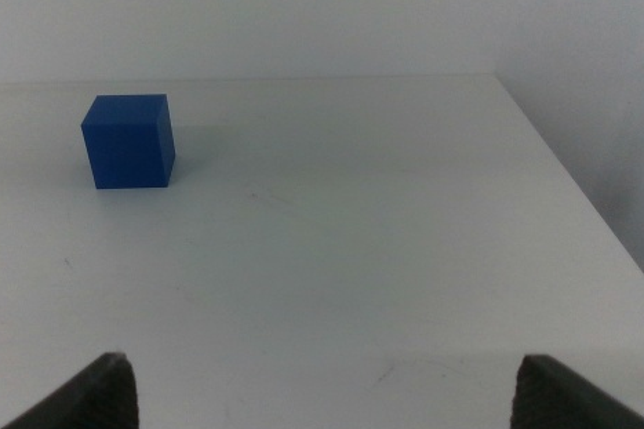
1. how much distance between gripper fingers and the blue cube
34.5 centimeters
